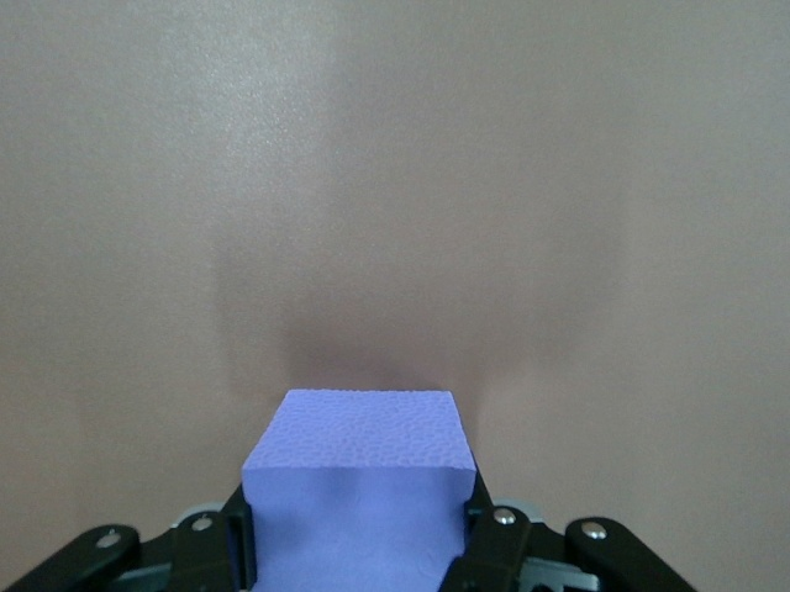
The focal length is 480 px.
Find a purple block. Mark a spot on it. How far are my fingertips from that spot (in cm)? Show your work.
Where the fingertips would meet: at (366, 471), depth ≈ 16.4 cm
Purple block: at (358, 477), depth ≈ 11.9 cm
Ahead = object depth - fingertip depth = 11.9 - 16.4 = -4.5 cm
Right of the fingertips ≈ 0.1 cm
Down from the fingertips ≈ -1.5 cm
Distance = √(ahead² + right² + down²) = √((-4.5)² + 0.1² + (-1.5)²) = 4.7 cm
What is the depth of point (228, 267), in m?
0.168
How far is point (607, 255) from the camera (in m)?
0.176
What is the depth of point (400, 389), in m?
0.178
